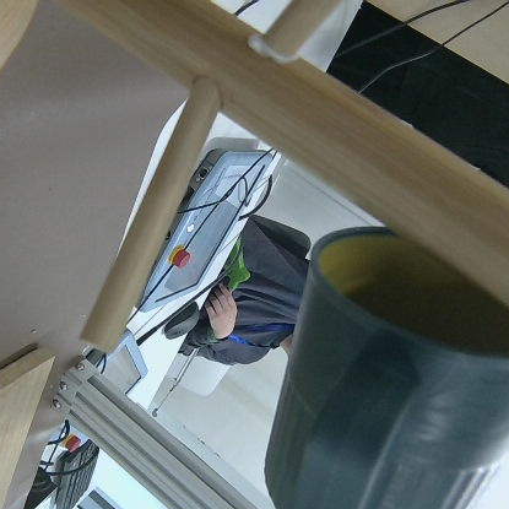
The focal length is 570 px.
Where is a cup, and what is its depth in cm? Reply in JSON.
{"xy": [390, 417], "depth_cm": 14.7}
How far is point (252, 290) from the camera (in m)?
1.67
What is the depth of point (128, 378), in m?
1.14
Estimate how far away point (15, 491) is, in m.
0.72
